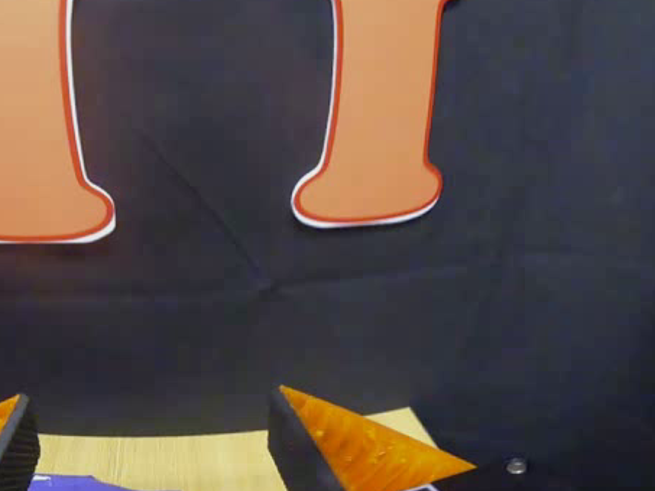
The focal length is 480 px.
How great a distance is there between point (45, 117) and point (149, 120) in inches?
3.30

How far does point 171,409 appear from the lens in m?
0.532

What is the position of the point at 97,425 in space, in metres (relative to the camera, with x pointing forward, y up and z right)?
(0.514, -0.278, -0.275)

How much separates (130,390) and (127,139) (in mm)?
341

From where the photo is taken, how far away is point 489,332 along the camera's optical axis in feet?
2.137

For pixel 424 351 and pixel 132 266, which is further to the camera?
pixel 424 351

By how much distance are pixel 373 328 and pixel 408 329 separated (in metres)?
0.055

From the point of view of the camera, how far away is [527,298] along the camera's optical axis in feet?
2.093

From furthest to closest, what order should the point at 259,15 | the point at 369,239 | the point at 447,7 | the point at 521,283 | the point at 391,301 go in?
1. the point at 521,283
2. the point at 391,301
3. the point at 369,239
4. the point at 447,7
5. the point at 259,15

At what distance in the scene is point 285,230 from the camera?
17.15 inches

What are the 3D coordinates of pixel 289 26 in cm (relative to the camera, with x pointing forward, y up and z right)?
(34.1, 19.8, -1.6)

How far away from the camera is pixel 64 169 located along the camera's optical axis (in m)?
0.321

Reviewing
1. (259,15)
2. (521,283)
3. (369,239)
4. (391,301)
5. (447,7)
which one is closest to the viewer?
(259,15)

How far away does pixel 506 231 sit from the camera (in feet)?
1.830

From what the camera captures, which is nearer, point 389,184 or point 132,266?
point 132,266

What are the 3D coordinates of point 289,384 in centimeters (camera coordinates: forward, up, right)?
(56.5, -19.7, -3.6)

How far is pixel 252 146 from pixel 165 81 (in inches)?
3.76

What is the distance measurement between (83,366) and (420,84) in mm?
480

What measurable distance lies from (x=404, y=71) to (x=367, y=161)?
0.330 ft

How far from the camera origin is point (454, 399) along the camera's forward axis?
716 millimetres

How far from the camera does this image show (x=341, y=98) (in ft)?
1.278

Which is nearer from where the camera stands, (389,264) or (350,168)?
(350,168)

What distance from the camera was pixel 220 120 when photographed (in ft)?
1.173
